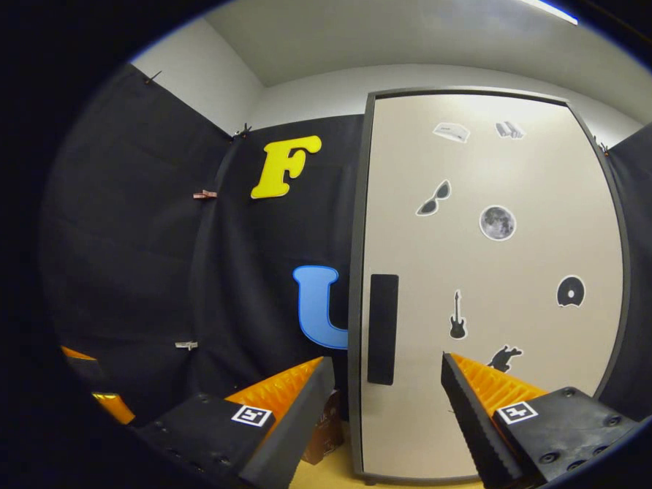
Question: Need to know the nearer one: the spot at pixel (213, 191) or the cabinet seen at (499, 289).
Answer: the cabinet seen at (499, 289)

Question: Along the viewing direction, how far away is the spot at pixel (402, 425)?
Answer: about 221 millimetres

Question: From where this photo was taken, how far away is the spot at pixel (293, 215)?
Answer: about 901 millimetres

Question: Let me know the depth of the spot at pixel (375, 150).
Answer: about 326 millimetres

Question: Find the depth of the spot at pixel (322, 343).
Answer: about 769 millimetres

